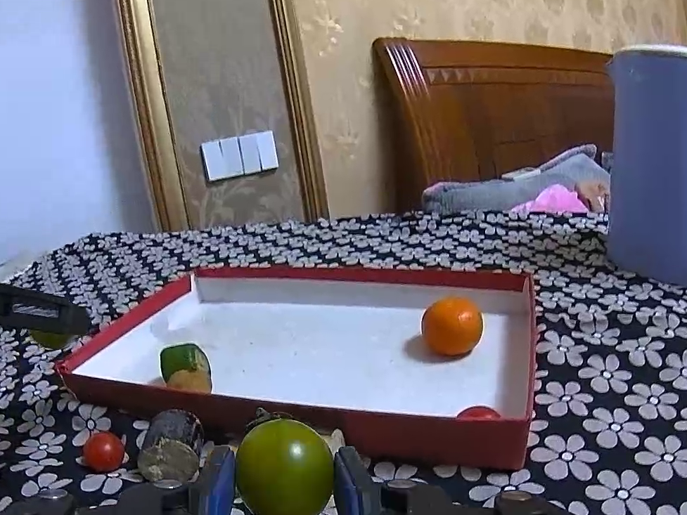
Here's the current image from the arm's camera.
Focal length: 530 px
**Question:** Seen from behind a backlit sign showing this photo, does the red tomato seen at (103, 454) appear to the right or left of the blue kettle?
**Answer:** right

**Question:** If I drag the orange seen at (450, 324) straight away from the large green tomato seen at (286, 469), which way does it move in the image, left or right?
**Answer:** right

**Question:** A graduated filter darkens the photo progressively toward its bottom edge. Which of the large green tomato seen at (286, 469) or the blue kettle gets darkened more?
**Answer:** the large green tomato

**Question:** In a mirror-image copy of the picture, is the red tomato seen at (103, 454) farther left than the large green tomato seen at (286, 469)?
**Answer:** no

**Question:** If columns are counted from the image's left edge, is the orange seen at (450, 324)'s column number minus the blue kettle's positive or negative?
**Answer:** negative

**Question:** A helper must lay a rope straight from the camera to one object. Which requires the shortest rope, the large green tomato seen at (286, 469) or the red tomato seen at (103, 454)?
**Answer:** the large green tomato

